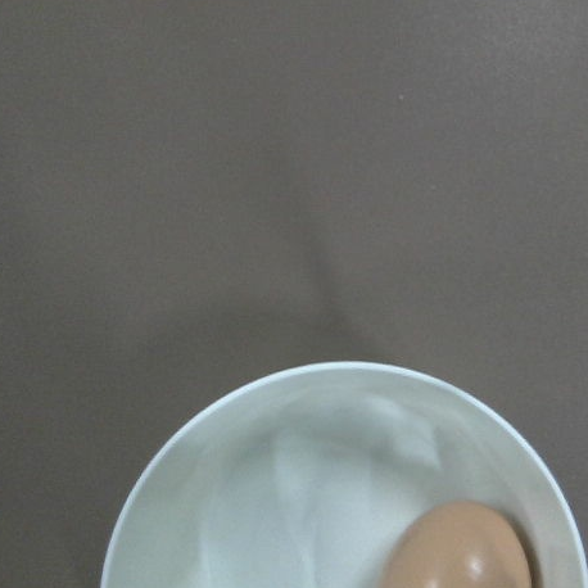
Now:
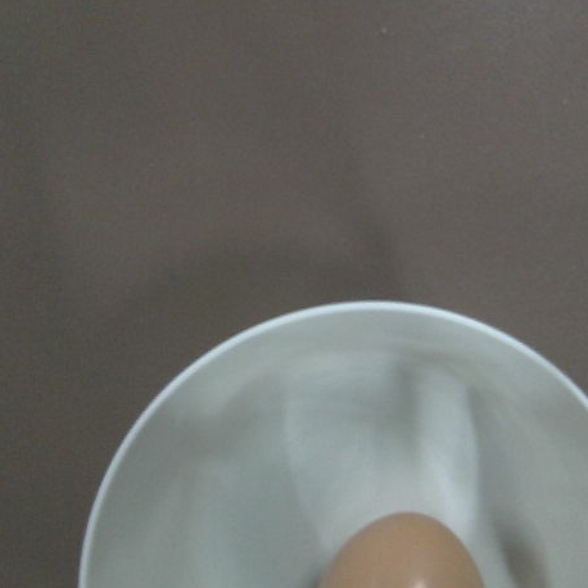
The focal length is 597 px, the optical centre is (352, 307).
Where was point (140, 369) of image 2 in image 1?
[185, 385]
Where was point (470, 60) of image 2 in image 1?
[473, 120]
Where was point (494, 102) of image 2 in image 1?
[494, 156]
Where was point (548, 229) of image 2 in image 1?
[541, 265]
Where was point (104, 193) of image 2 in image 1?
[156, 232]
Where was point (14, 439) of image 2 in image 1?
[73, 448]
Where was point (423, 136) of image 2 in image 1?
[432, 185]
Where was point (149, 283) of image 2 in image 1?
[194, 310]
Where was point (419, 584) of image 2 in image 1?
[432, 572]
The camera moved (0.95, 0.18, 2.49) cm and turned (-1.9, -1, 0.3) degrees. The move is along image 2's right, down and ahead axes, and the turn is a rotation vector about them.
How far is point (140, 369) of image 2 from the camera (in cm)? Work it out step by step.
Same point in image 1: (185, 385)
Lens distortion: small
Corrected for the turn = (185, 385) rotated by (1.9, 1, -0.3) degrees = (197, 365)
Shift in x = 197 − 140 = 57 px
Pixels from centre = 197 − 352 = -155 px
Depth = (focal length × move right − pixels from centre × move ahead) ÷ shift = (597 × 0.95 − (-155) × 2.49) ÷ 57 = (567.15 − (-385.95)) ÷ 57 = 953.1 ÷ 57 = 16.7 cm
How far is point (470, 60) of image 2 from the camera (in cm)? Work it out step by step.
Same point in image 1: (473, 120)
Lens distortion: small
Corrected for the turn = (473, 120) rotated by (1.9, 1, -0.3) degrees = (484, 97)
Shift in y = 97 − 60 = 37 px
Pixels from centre = 97 − 307 = -210 px
Depth = (focal length × move down − pixels from centre × move ahead) ÷ shift = (597 × 0.18 − (-210) × 2.49) ÷ 37 = (107.46 − (-522.9)) ÷ 37 = 630.36 ÷ 37 = 17.0 cm
